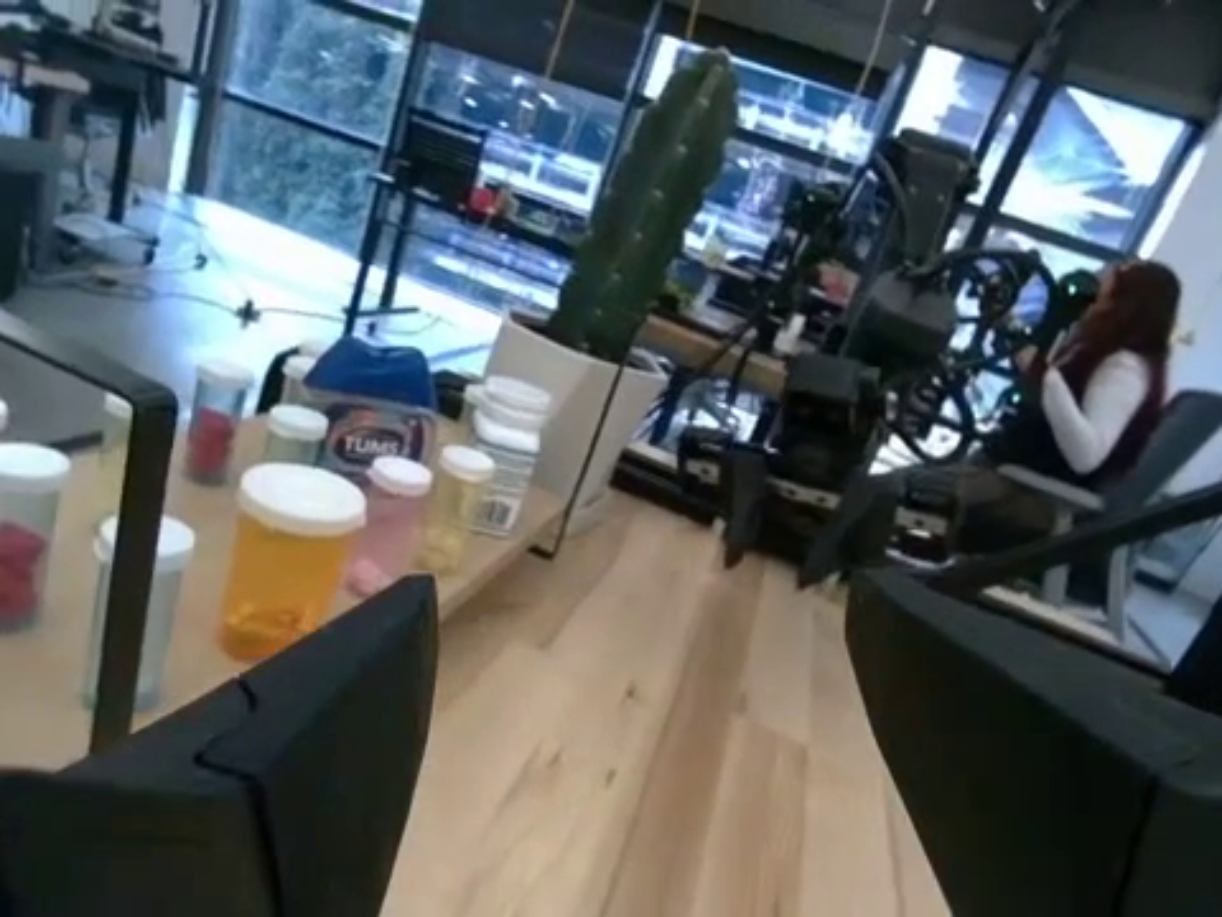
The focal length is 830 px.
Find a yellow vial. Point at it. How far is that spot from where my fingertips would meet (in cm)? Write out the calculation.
Where the fingertips would meet: pixel (644, 611), depth: about 11.0 cm
Yellow vial: pixel (301, 508), depth: about 29.5 cm
Forward = object depth - fingertip depth = 29.5 - 11.0 = 18.5 cm
Right of the fingertips: about -10.5 cm
Down from the fingertips: about -0.4 cm
Total distance = sqrt(forward^2 + right^2 + down^2) = sqrt(18.5^2 + (-10.5)^2 + (-0.4)^2) = 21.3 cm
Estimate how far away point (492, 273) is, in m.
4.490
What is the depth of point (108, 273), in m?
3.823
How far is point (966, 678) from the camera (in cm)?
7.9
